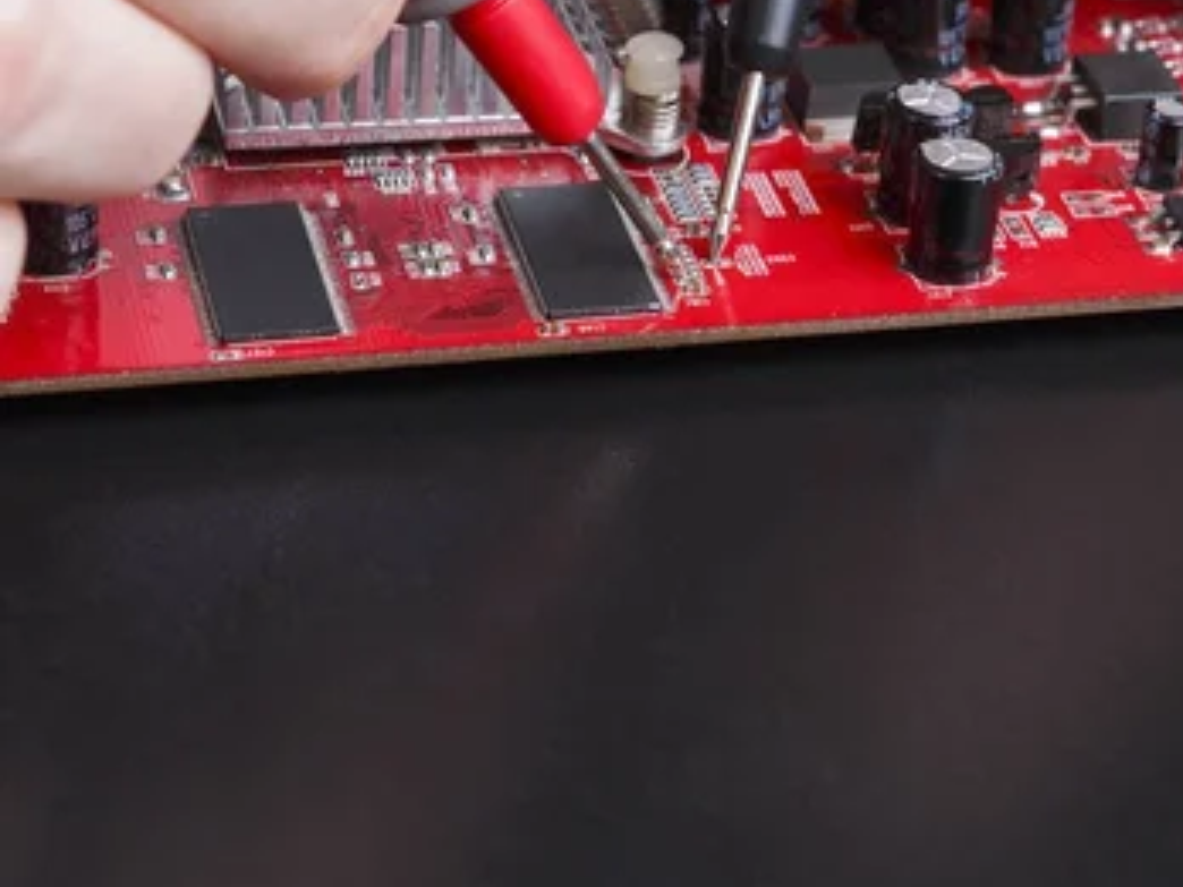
please estimate depth for the black capacitor seen at (953, 212)
Answer in centimeters. Round it.
=> 33
Not the pixel distance, the real one: how far is the integrated circuit chip seen at (576, 253) from the black capacitor seen at (953, 212), in centimeters? Round it.
=> 3
How do the surface at (151, 1) and the integrated circuit chip seen at (576, 253) compare, which is closer to the camera?
=> surface at (151, 1)
How far does the surface at (1177, 504) lie from the point of view of this shot, in centimeters? Round it.
=> 31
